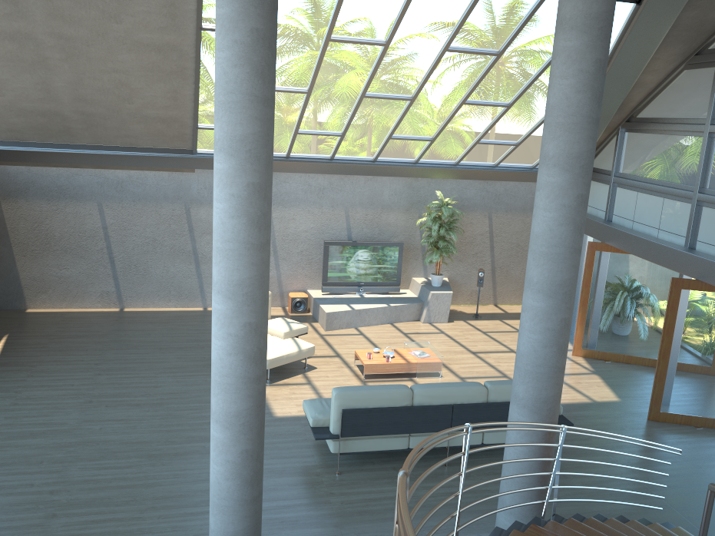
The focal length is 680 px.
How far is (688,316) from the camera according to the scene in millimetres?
8797

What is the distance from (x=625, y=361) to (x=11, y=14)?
33.3 feet

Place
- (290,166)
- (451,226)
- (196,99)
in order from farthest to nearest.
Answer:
1. (451,226)
2. (290,166)
3. (196,99)

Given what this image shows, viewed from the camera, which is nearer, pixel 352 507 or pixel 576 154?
pixel 576 154

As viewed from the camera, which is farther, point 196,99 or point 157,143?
point 157,143

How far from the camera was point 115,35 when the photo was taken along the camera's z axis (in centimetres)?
811

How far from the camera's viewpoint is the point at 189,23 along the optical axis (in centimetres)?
797

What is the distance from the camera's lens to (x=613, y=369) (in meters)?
11.0

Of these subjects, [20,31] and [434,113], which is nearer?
[20,31]

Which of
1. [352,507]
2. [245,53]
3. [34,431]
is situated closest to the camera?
[245,53]

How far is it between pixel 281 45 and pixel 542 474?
233 inches

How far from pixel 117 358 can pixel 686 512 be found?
7776 millimetres

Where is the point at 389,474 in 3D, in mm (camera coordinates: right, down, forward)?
(348, 2234, 7323)

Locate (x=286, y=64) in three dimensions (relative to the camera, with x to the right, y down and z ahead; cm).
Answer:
(-92, -263, 886)

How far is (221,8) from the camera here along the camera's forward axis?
4098 millimetres

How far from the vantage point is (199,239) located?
12720mm

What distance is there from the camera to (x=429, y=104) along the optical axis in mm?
10104

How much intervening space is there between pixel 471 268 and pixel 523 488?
9549mm

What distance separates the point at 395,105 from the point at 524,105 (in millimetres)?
1979

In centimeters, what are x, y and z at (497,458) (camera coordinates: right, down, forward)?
(161, 220, 783)

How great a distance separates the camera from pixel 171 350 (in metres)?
10.6

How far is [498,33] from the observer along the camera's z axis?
8.48 m

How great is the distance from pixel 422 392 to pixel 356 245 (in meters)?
6.00
